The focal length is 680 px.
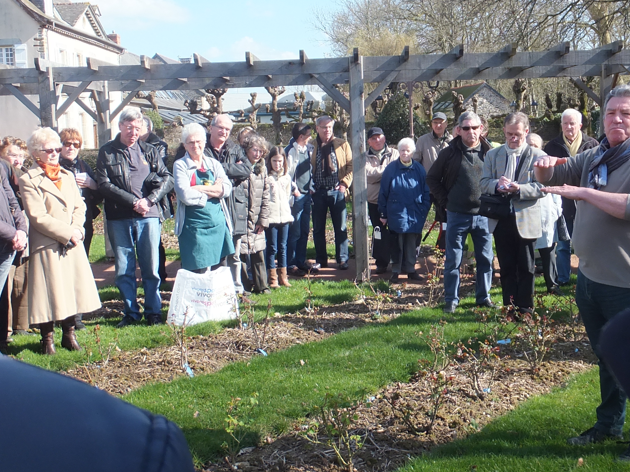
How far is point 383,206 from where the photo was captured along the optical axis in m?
9.34

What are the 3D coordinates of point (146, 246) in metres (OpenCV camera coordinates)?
(-1.82, 0.12, 7.52)

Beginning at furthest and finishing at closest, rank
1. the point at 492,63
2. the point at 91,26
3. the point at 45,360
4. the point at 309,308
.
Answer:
1. the point at 91,26
2. the point at 492,63
3. the point at 309,308
4. the point at 45,360

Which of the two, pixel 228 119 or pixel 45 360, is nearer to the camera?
pixel 45 360

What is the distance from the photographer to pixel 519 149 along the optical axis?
6.49 m

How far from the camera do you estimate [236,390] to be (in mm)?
5371

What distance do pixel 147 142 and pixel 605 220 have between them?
267 inches

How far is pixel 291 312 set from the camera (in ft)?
25.6

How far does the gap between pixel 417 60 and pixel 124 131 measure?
14.5 feet

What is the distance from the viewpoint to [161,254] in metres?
8.30

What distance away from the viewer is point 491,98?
48985 mm

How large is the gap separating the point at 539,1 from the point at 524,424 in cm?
1723

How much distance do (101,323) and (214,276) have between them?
1.46m

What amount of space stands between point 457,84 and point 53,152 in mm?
33149

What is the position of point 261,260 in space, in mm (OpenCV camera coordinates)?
(-674, 317, 8706)

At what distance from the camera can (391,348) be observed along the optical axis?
6113 mm

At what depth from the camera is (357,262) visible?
9.37m

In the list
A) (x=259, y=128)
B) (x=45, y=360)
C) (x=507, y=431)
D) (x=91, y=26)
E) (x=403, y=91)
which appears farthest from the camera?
(x=91, y=26)

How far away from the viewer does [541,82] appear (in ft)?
111

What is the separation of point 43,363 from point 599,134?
925 cm

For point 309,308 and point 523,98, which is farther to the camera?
point 523,98

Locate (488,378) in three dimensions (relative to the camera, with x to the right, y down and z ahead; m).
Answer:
(1.39, 1.15, 5.35)

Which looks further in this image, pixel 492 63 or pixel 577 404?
pixel 492 63
